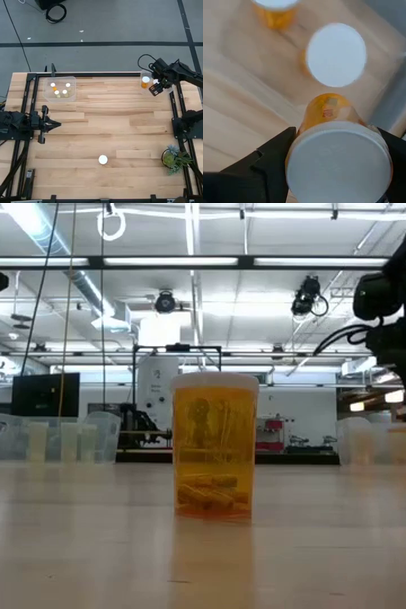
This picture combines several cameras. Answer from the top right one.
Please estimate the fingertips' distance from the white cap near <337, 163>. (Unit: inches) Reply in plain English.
Around 1.5 inches to the white cap near <337, 163>.

